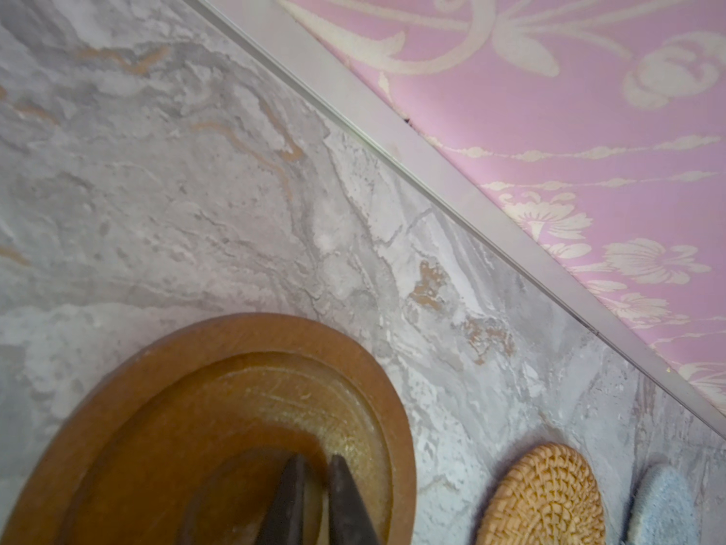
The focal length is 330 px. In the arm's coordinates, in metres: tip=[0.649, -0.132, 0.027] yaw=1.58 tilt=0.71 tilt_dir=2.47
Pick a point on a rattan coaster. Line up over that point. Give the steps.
Rattan coaster: at (541, 530)
Going straight down, the gripper lands at: (297, 460)
Error right in the picture ≈ 0.125 m
Error up in the picture ≈ -0.053 m
Picture right, in the arm's axes = (cos(yaw), sin(yaw)) = (cos(1.58), sin(1.58)) = (-0.009, 1.000)
Picture up, in the arm's axes = (-sin(yaw), cos(yaw)) = (-1.000, -0.009)
Move = error right × picture right + error up × picture up = 0.125 × (-0.009, 1.000) + (-0.053) × (-1.000, -0.009) = (0.052, 0.125) m
New position = tip + move = (0.649, -0.132) + (0.052, 0.125) = (0.701, -0.007) m
Distance to move = √(0.052² + 0.125²) = 0.135 m
Lined up already (within 0.02 m)? 0.135 ≥ 0.02, so no
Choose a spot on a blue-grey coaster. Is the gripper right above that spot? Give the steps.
Blue-grey coaster: at (661, 544)
Going straight down, the gripper lands at: (297, 460)
Error right in the picture ≈ 0.253 m
Error up in the picture ≈ -0.096 m
Picture right, in the arm's axes = (cos(yaw), sin(yaw)) = (cos(1.58), sin(1.58)) = (-0.009, 1.000)
Picture up, in the arm's axes = (-sin(yaw), cos(yaw)) = (-1.000, -0.009)
Move = error right × picture right + error up × picture up = 0.253 × (-0.009, 1.000) + (-0.096) × (-1.000, -0.009) = (0.094, 0.254) m
New position = tip + move = (0.649, -0.132) + (0.094, 0.254) = (0.743, 0.122) m
Distance to move = √(0.094² + 0.254²) = 0.271 m
Lined up (within 0.02 m)? 0.271 ≥ 0.02, so no
